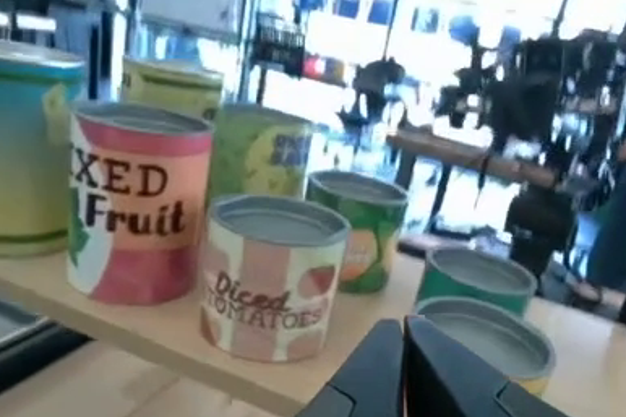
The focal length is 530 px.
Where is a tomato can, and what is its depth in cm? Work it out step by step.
Position in the image: (270, 278)
Edge pixels: (202, 267), (336, 290)
Size in pixels = √((336 − 202)² + (290 − 267)²) = 136 px
Actual size ≈ 6.0 cm
Depth = focal length × actual size ÷ size in pixels = 530 × 6.0 ÷ 136 = 23.4 cm
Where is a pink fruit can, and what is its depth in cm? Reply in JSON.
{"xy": [140, 202], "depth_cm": 23.4}
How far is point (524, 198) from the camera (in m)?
0.678
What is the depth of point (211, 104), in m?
0.340
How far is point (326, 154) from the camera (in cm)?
409.1
